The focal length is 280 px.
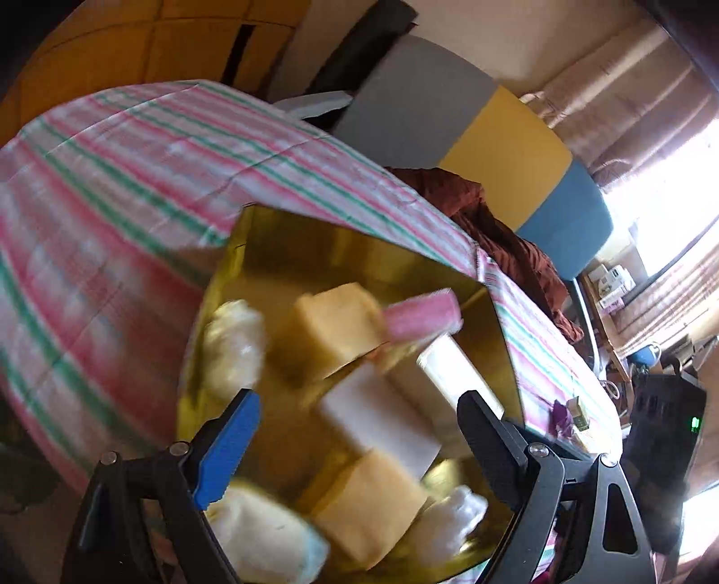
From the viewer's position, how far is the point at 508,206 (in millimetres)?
820

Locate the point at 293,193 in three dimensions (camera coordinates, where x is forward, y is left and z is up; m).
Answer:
(0.306, 0.078, 0.146)

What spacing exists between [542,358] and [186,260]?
0.53 m

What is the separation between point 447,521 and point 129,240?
1.132 ft

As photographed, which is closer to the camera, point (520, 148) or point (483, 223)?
point (483, 223)

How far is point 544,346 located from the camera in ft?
1.42

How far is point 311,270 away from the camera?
10.05 inches

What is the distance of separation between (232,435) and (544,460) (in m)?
0.10

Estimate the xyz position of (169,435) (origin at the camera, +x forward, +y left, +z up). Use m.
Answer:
(0.135, 0.122, -0.079)

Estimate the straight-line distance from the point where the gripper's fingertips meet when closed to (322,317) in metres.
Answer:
0.06

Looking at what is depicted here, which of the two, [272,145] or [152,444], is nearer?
[152,444]

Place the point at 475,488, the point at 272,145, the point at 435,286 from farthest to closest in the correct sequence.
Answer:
the point at 272,145 → the point at 435,286 → the point at 475,488

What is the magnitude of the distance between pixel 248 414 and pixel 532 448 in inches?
4.11

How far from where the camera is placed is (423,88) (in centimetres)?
66.1

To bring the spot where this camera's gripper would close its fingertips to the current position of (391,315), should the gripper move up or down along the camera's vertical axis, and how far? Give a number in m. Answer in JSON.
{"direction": "up", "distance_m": 0.034}

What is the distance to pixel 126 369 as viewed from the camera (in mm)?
138

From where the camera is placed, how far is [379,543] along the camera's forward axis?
12.3cm

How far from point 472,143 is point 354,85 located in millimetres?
465

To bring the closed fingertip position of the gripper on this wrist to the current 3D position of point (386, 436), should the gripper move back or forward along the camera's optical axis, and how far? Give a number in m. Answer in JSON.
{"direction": "forward", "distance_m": 0.053}

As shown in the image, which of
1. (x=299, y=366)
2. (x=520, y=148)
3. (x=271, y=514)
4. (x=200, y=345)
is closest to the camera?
(x=271, y=514)

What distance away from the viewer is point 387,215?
36.8cm

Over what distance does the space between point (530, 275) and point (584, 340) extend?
48.9 centimetres

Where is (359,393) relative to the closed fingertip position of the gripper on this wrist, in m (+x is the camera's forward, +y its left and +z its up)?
(0.061, -0.001, -0.022)

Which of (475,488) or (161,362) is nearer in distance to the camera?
(161,362)

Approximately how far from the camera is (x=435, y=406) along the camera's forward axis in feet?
0.64

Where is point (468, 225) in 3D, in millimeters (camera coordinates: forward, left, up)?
(538, -236, 190)

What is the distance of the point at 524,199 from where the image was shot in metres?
0.79
